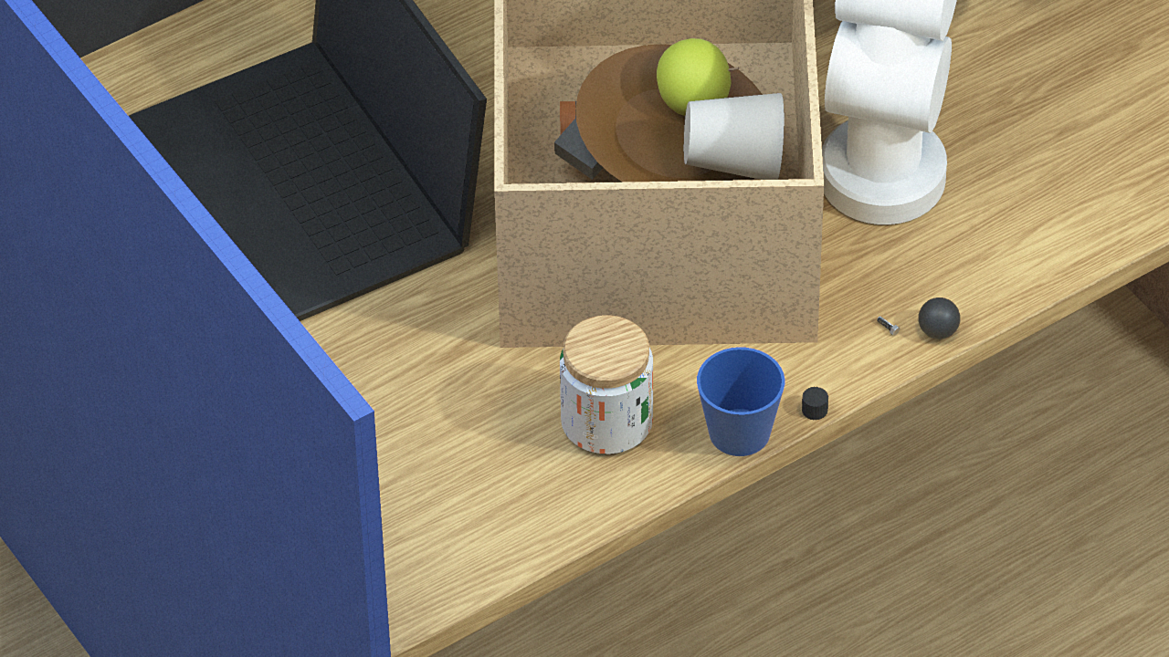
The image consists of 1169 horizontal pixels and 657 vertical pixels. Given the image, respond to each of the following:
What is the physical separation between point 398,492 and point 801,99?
560 mm

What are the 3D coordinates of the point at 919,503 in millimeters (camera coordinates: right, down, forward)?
(366, 191, 5260)

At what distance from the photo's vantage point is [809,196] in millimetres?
4391

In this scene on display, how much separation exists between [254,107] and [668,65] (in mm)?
428

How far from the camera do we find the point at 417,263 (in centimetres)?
460.1

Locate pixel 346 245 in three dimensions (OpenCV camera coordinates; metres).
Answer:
(-0.228, -0.080, 4.616)

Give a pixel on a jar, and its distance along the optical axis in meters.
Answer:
[606, 384], 4.383 meters

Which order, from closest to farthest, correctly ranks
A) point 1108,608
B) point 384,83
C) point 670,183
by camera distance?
1. point 670,183
2. point 384,83
3. point 1108,608

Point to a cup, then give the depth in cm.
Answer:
[736,135], 452.9 cm

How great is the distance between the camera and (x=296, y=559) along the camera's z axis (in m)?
4.337

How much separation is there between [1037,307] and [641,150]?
1.336ft

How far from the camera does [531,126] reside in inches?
186.16

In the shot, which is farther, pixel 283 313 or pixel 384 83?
pixel 384 83

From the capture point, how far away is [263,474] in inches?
169.61

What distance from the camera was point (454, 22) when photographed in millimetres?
4827

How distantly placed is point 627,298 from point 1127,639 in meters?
0.912

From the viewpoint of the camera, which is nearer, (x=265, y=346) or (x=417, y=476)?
(x=265, y=346)

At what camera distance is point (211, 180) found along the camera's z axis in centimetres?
467.4

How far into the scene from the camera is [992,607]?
16.949 feet
